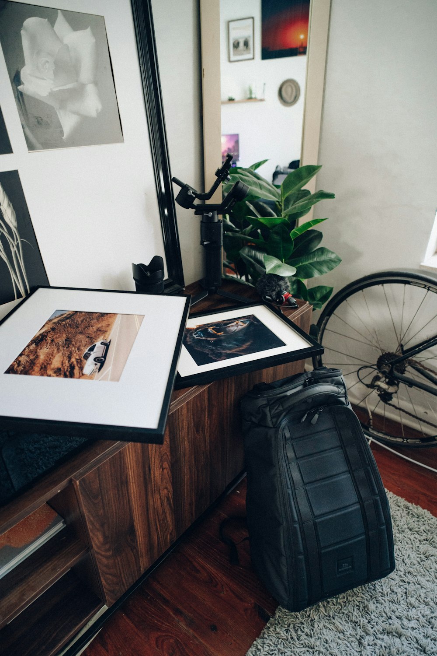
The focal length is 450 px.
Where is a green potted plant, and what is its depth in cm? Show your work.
Location: (277, 233)
Endpoints: (248, 168), (315, 307)
Apparent size = √((315 - 248)² + (307 - 168)²) = 154 px
True size ≈ 43.4 cm
Depth = focal length × true size / apparent size = 450 × 43.4 / 154 = 126.8 cm
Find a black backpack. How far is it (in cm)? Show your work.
Location: (312, 491)
Endpoints: (294, 377), (329, 595)
Apparent size = √((329 - 294)² + (595 - 377)²) = 221 px
True size ≈ 49.2 cm
Depth = focal length × true size / apparent size = 450 × 49.2 / 221 = 100.2 cm
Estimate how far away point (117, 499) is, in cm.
85.5
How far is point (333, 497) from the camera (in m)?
1.007
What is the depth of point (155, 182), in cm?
113.1
